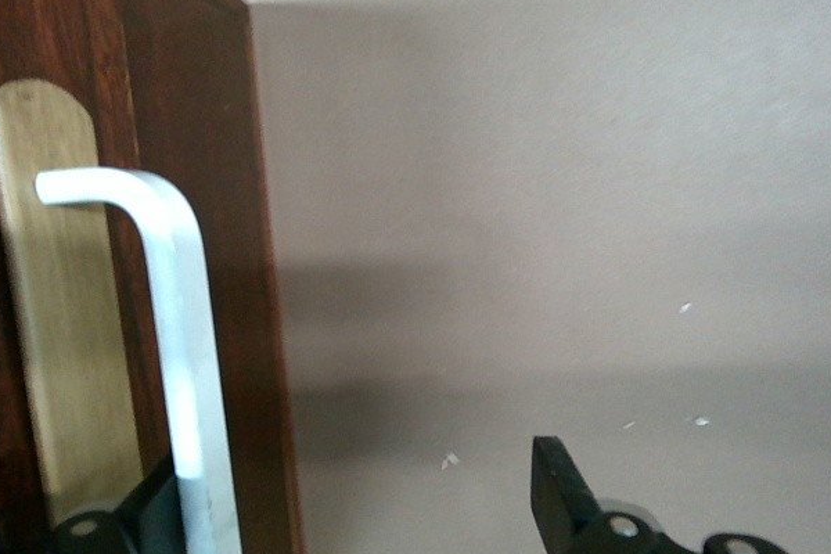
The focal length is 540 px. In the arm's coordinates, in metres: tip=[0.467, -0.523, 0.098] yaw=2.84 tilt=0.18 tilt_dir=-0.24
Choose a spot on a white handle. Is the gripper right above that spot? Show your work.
White handle: at (158, 208)
Where the gripper would land: (425, 362)
Error right in the picture ≈ -0.038 m
Error up in the picture ≈ 0.079 m
Picture right, in the arm's axes = (cos(yaw), sin(yaw)) = (cos(2.84), sin(2.84)) = (-0.955, 0.297)
Picture up, in the arm's axes = (-sin(yaw), cos(yaw)) = (-0.297, -0.955)
Move = error right × picture right + error up × picture up = -0.038 × (-0.955, 0.297) + 0.079 × (-0.297, -0.955) = (0.013, -0.087) m
New position = tip + move = (0.467, -0.523) + (0.013, -0.087) = (0.480, -0.610) m
Distance to move = √(0.013² + (-0.087)²) = 0.088 m
Lined up (within 0.02 m)? 0.088 ≥ 0.02, so no
